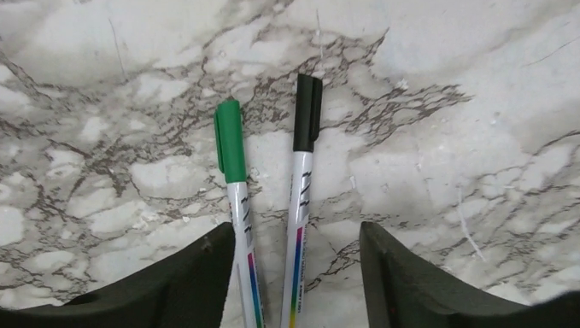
**Question:** Locate a black cap with one point.
**Answer:** [307, 111]

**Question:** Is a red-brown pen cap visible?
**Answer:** no

**Question:** Where in the image can you see a green cap?
**Answer:** [230, 139]

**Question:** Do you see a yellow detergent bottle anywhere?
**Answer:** no

